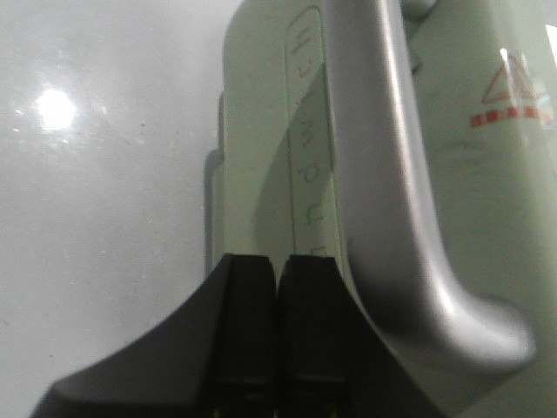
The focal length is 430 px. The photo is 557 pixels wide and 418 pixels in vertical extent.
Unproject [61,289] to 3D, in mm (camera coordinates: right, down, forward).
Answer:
(-139, 63, 276)

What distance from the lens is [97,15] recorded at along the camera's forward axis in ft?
1.11

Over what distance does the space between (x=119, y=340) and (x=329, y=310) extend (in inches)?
9.16

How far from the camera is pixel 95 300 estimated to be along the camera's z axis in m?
0.28

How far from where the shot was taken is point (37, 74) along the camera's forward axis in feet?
1.01

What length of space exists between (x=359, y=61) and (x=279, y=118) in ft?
0.27

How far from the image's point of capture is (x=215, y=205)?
1.029ft

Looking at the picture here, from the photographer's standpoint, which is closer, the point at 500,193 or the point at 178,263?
the point at 500,193

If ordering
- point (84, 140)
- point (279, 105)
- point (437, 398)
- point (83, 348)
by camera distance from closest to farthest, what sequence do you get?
point (437, 398) < point (279, 105) < point (83, 348) < point (84, 140)

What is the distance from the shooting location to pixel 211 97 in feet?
1.18

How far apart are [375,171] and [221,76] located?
0.29m

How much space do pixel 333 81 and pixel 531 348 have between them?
8.4 cm

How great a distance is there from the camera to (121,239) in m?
0.30

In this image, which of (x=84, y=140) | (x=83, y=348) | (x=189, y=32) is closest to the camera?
(x=83, y=348)

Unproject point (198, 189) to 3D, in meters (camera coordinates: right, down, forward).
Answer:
(-0.062, -0.001, 0.332)

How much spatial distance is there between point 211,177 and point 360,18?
0.24 meters

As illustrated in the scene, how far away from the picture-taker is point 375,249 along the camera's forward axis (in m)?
0.10

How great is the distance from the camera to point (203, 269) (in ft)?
1.04

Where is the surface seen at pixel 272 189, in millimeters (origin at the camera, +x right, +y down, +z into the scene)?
(-3, -1, 190)

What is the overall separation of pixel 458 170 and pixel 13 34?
317mm

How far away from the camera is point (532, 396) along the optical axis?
11.2 centimetres

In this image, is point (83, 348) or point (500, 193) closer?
point (500, 193)

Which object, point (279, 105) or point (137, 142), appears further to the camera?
point (137, 142)
